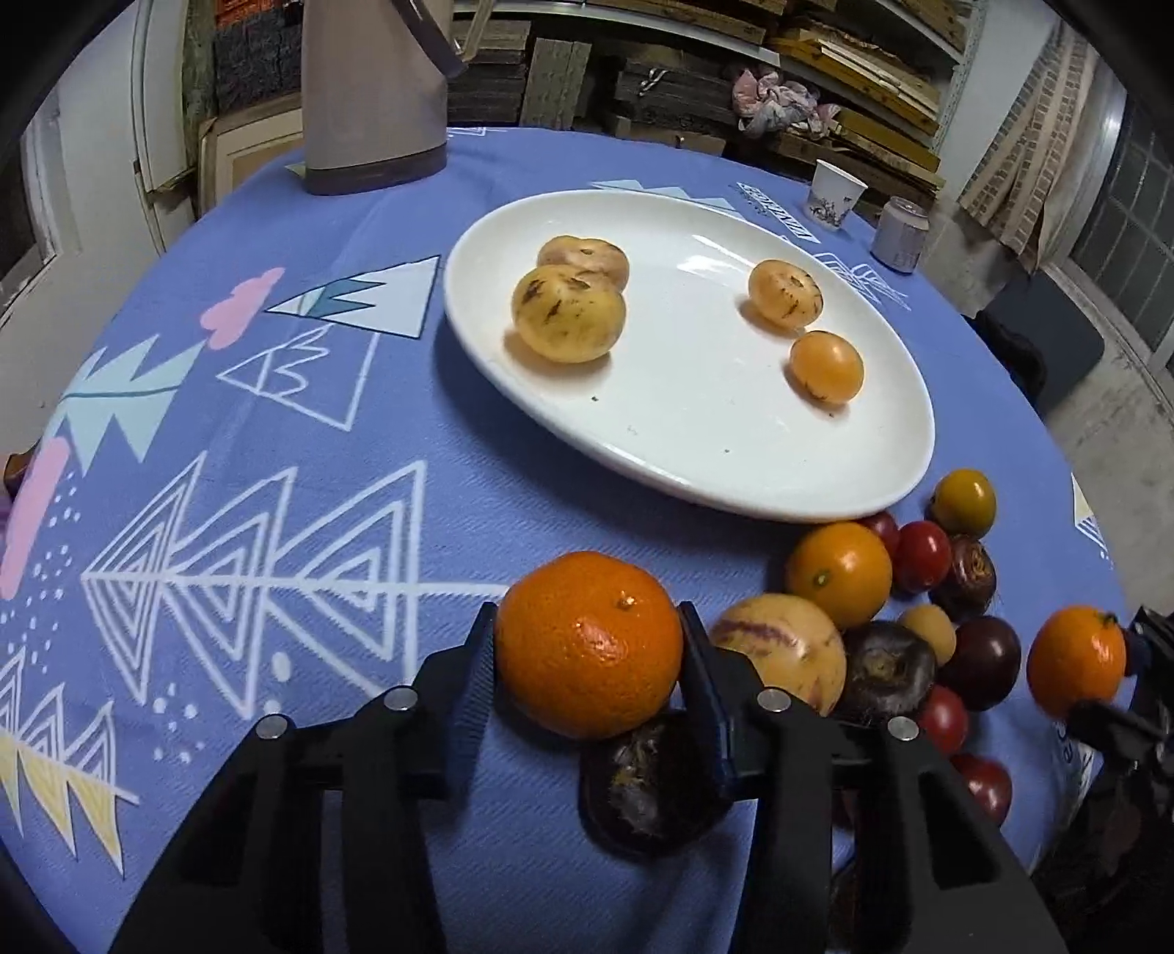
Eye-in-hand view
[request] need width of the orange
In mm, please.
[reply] approximately 44 mm
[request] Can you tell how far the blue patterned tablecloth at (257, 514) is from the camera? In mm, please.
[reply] approximately 133 mm
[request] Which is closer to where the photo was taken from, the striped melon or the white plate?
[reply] the striped melon
